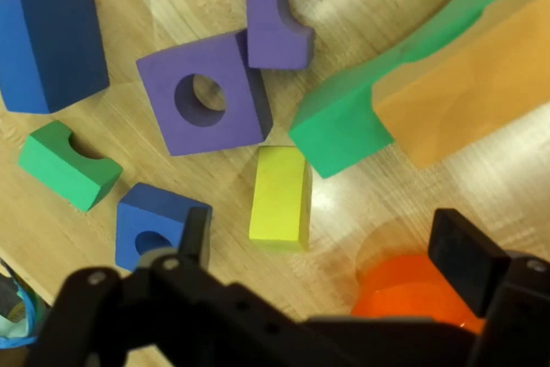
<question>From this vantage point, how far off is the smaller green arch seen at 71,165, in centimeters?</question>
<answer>34.6 cm.</answer>
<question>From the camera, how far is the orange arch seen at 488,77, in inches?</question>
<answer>Maybe 6.2 in.</answer>
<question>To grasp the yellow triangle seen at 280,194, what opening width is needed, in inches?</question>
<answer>Approximately 1.8 in.</answer>
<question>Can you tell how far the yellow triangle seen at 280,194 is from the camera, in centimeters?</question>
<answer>Roughly 30.8 cm.</answer>
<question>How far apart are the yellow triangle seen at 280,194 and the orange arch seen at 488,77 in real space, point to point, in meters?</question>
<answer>The distance is about 0.174 m.</answer>
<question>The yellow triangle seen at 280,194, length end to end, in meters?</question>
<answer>Around 0.083 m long.</answer>
